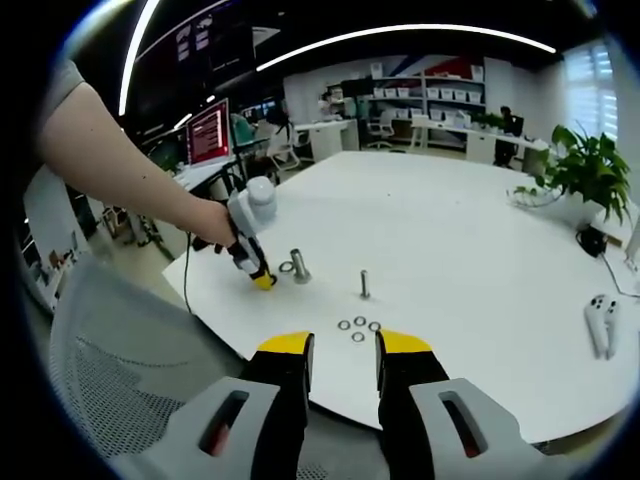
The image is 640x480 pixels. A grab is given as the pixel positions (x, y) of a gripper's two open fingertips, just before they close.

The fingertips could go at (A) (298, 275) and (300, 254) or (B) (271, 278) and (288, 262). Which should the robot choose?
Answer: A

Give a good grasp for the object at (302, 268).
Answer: [[289, 272], [307, 257]]

